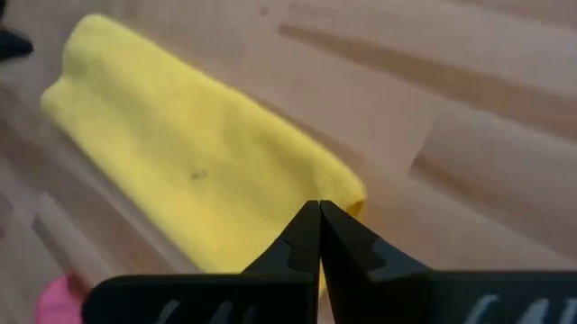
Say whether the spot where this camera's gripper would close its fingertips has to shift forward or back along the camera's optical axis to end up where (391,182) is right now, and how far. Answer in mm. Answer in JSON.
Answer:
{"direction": "forward", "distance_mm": 44}

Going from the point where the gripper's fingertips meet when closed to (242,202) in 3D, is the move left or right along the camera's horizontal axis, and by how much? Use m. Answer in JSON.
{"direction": "left", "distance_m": 0.042}

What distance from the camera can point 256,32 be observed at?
198 millimetres

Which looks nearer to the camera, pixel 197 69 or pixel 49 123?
pixel 197 69

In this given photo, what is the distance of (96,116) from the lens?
256 mm

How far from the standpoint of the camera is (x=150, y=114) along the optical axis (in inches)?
8.78

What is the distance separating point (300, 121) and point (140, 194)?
13.6 centimetres

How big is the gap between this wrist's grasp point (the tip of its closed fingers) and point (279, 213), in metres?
0.061

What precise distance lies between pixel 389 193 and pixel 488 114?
0.060 m

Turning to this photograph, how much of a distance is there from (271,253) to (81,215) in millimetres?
274

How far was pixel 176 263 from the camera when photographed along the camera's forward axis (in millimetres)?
211

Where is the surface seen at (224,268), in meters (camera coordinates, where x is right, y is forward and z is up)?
(-0.041, 0.176, -0.064)

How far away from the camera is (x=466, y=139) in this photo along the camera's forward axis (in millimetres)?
140

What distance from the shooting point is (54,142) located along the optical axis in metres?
0.293

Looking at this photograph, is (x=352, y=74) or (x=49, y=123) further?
(x=49, y=123)

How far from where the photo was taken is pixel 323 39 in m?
0.176

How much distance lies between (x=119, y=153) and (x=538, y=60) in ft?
0.914

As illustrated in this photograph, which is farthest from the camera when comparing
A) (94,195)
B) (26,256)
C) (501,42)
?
(26,256)

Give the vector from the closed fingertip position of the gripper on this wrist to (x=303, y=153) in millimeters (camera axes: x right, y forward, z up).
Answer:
(-5, 51, 24)

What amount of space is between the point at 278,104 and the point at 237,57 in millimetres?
50

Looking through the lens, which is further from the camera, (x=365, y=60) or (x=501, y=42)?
(x=365, y=60)

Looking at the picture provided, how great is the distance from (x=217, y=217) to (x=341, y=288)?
0.414ft

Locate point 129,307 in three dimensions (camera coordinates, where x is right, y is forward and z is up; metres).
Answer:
(-0.020, 0.036, -0.018)

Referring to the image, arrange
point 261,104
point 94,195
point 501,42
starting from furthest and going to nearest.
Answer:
point 94,195, point 261,104, point 501,42

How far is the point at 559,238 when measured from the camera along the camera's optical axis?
0.403ft

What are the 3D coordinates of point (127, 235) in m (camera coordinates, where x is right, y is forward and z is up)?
(-0.134, 0.235, -0.059)

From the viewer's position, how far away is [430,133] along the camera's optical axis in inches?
5.80
